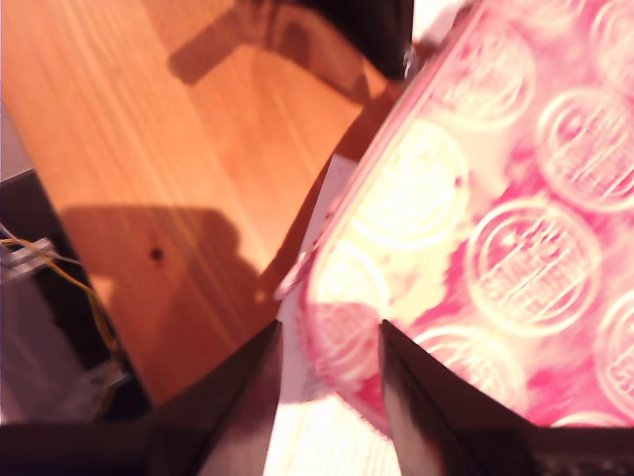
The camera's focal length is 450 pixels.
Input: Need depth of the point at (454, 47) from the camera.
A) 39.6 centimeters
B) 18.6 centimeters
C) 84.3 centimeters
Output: B
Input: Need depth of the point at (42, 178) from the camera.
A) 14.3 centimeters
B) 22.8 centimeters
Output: B
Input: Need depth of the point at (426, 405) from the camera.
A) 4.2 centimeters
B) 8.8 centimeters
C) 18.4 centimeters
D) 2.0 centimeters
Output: B
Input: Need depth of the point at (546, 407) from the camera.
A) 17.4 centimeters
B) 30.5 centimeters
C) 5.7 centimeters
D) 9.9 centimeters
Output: A
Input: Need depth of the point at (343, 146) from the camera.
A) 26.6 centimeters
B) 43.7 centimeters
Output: A
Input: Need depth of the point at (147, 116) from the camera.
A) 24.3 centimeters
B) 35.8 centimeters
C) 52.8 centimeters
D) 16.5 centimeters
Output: A
